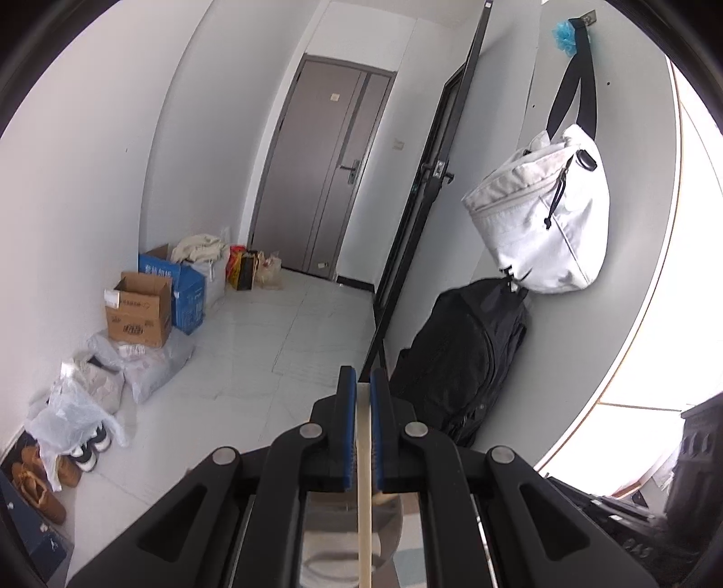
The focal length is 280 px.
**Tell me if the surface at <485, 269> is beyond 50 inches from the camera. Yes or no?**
No.

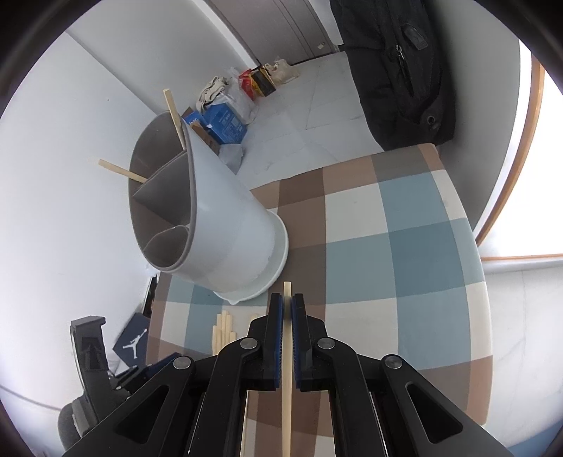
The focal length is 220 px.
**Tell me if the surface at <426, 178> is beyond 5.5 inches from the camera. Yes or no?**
Yes.

